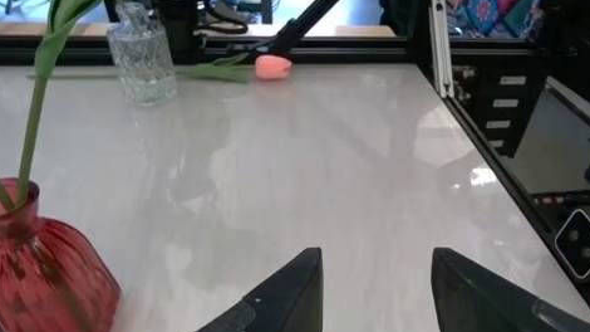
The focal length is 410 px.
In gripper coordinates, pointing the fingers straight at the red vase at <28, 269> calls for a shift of 7in to the left and 2in down.
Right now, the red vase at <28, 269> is 8in from the gripper tips.
